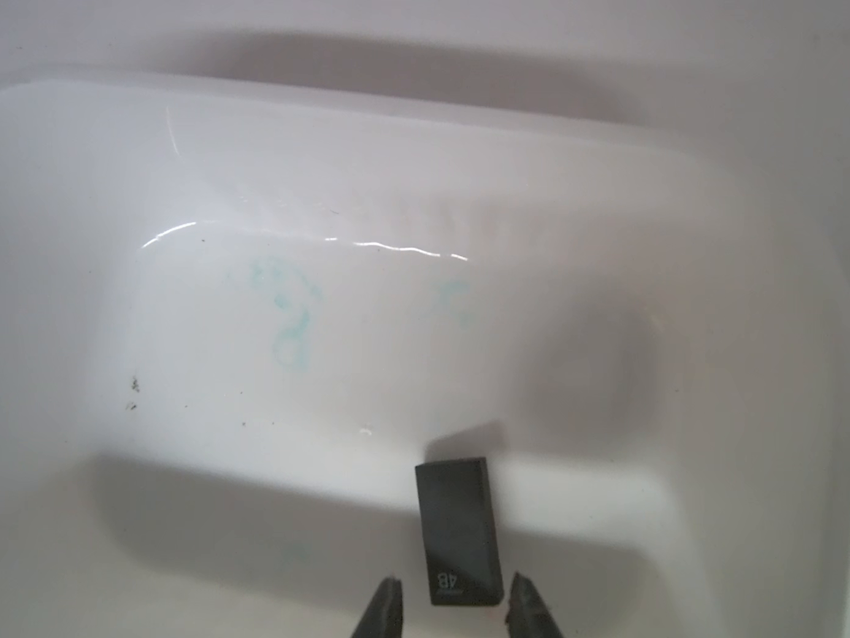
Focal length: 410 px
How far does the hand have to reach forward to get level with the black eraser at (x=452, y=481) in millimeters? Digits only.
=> 50
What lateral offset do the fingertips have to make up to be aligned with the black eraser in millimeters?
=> left by 1
